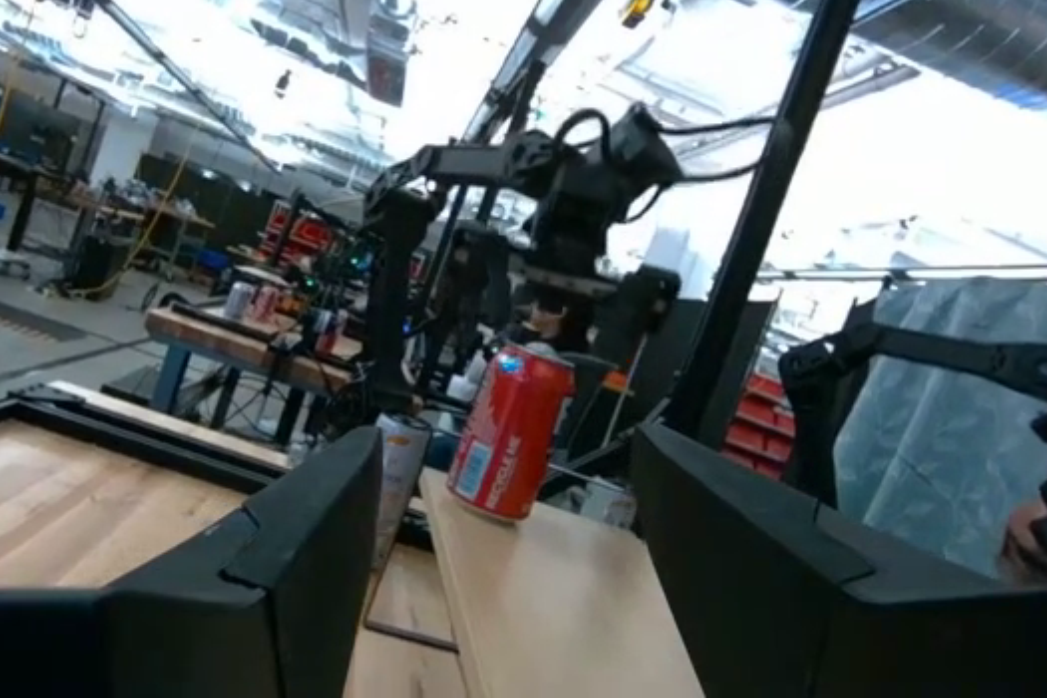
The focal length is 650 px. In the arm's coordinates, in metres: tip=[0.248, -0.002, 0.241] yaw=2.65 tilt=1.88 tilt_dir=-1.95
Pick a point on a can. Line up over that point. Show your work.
Can: pixel (509, 433)
Where the gripper would land: below the image
Offset right in the image ~ 0.040 m
Offset up in the image ~ 0.344 m
Image right, in the arm's axes = (cos(yaw), sin(yaw)) = (cos(2.65), sin(2.65)) = (-0.882, 0.472)
Image up, in the arm's axes = (-sin(yaw), cos(yaw)) = (-0.472, -0.882)
Move = offset right * image right + offset up * image up = 0.040 * (-0.882, 0.472) + 0.344 * (-0.472, -0.882) = (-0.198, -0.285) m
Goal = tip + move = (0.248, -0.002) + (-0.198, -0.285) = (0.050, -0.287) m
Distance to move = sqrt((-0.198)**2 + (-0.285)**2) = 0.347 m
Lined up before moving (within 0.02 m)? 0.347 >= 0.02, so no
